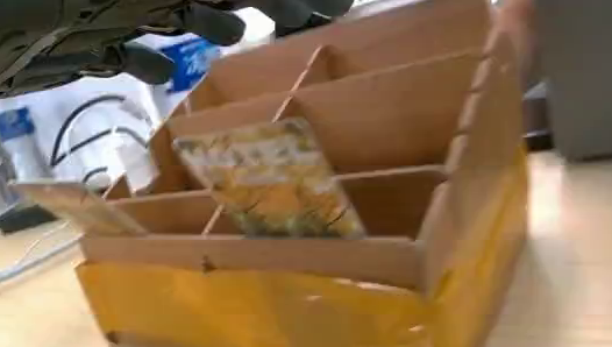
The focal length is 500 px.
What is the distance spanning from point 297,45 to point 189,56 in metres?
0.18

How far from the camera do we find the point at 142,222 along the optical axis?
0.846 ft

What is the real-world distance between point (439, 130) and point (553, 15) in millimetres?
143

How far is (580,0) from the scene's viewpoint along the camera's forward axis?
318mm

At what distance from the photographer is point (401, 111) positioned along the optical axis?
246 millimetres

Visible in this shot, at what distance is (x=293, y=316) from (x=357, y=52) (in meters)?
0.16

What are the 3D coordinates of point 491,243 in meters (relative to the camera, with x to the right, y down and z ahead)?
(0.076, 0.030, 0.215)

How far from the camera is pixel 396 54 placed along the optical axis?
28.5 cm

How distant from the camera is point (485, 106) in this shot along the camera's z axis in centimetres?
20.8

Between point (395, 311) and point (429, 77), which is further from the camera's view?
point (429, 77)

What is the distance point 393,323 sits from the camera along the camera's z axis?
171mm

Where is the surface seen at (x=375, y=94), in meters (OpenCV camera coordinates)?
(0.032, -0.037, 0.248)

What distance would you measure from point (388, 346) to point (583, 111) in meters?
0.25

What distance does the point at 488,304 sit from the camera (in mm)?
212

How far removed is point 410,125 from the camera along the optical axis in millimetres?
247

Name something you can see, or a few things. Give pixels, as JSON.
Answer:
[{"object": "glossy yellow printed card", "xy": [269, 181]}]
